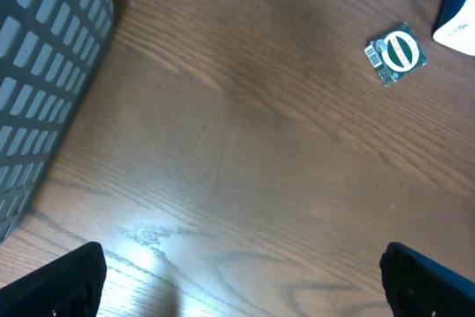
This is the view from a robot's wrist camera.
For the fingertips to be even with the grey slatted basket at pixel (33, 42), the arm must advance 15.9 centimetres.
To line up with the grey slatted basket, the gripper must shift left.
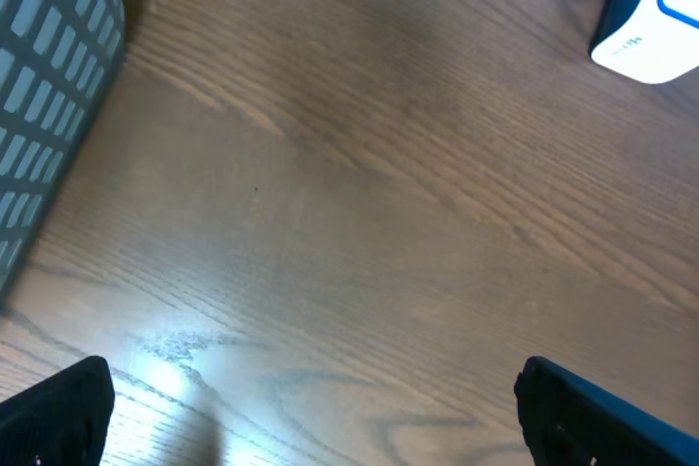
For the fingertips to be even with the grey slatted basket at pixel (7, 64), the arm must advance 15.9 centimetres.
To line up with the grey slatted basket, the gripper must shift left.
